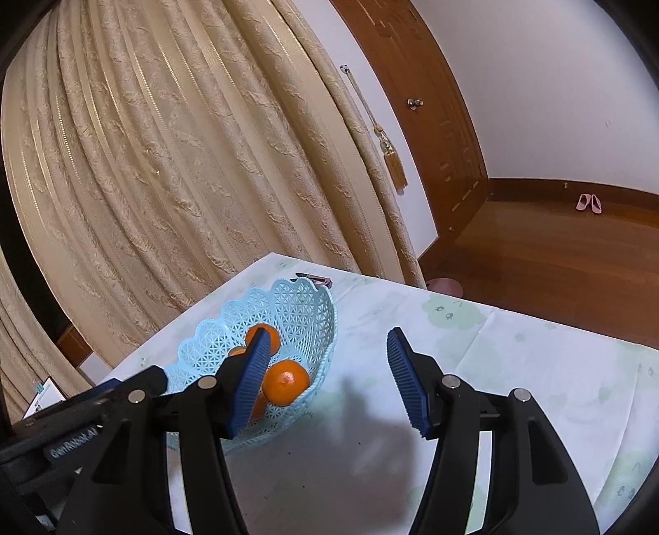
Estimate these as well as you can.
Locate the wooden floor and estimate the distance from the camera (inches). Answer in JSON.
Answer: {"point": [536, 268], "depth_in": 42.1}
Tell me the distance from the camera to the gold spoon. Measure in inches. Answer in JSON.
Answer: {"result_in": null}
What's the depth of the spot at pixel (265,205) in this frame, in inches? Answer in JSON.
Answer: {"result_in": 29.9}
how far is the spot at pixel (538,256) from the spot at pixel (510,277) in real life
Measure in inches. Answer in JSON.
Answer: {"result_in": 11.0}
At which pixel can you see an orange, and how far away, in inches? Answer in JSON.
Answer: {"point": [285, 383], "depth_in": 7.5}
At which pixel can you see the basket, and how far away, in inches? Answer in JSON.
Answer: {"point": [297, 313], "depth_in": 11.0}
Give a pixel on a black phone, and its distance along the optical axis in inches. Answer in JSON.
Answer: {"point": null, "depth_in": null}
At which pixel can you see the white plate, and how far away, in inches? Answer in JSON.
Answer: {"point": null, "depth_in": null}
